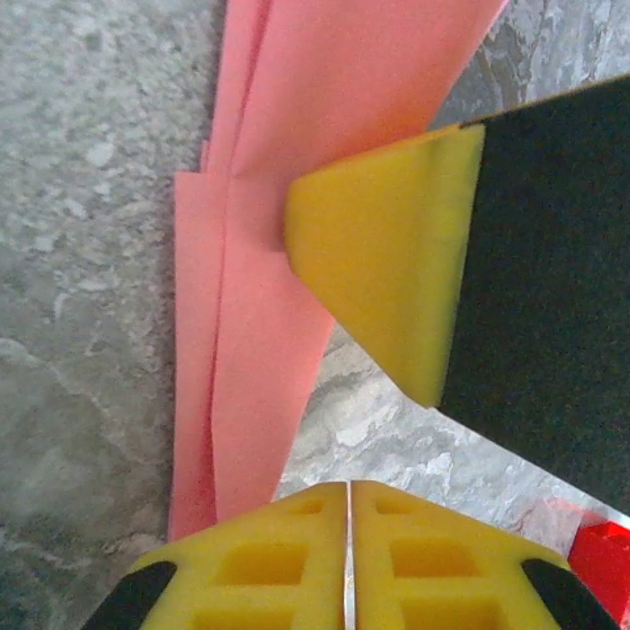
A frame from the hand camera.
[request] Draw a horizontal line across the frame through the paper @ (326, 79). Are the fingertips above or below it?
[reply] Below.
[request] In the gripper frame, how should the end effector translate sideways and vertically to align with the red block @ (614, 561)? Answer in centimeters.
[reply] 13.8 cm right / 15.4 cm down.
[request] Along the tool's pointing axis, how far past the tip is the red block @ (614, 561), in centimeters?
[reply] 11.4 cm.
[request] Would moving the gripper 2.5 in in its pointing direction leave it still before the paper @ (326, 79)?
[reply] No.
